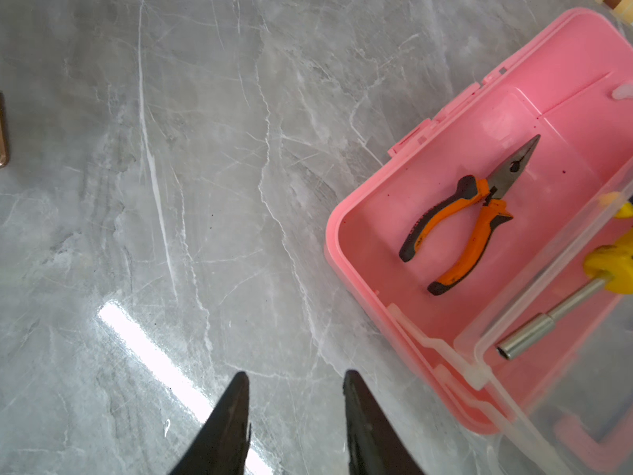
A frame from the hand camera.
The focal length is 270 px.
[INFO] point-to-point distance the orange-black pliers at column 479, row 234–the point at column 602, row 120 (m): 0.15
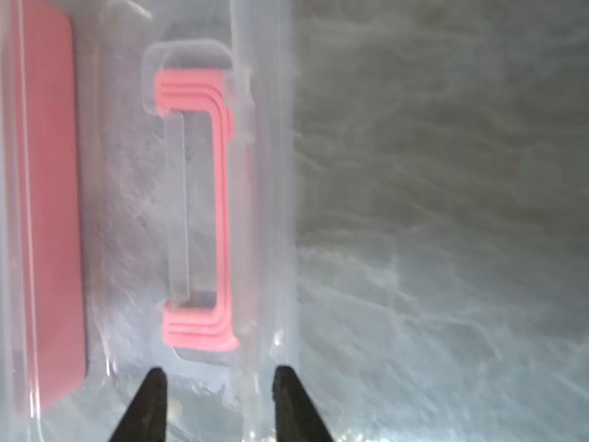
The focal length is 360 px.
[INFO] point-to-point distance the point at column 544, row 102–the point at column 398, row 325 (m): 0.08
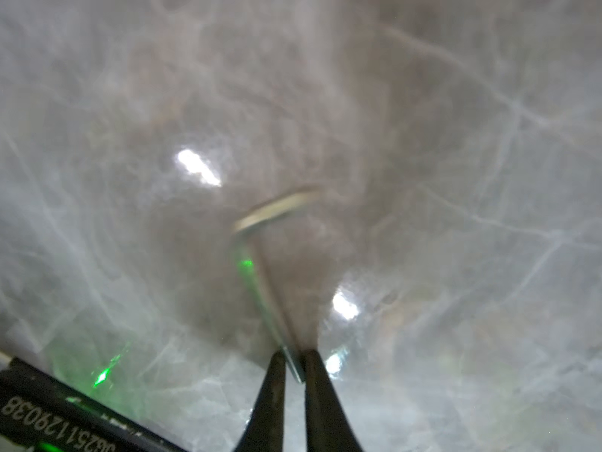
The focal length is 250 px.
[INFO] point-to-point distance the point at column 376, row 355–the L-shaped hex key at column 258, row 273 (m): 0.05
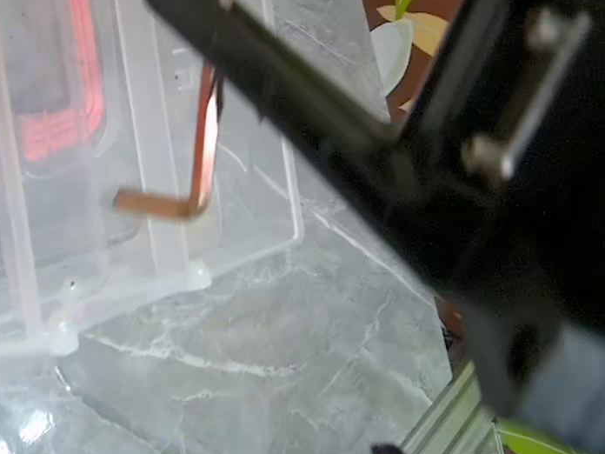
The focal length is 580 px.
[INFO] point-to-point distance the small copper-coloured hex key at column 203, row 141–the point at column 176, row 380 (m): 0.24
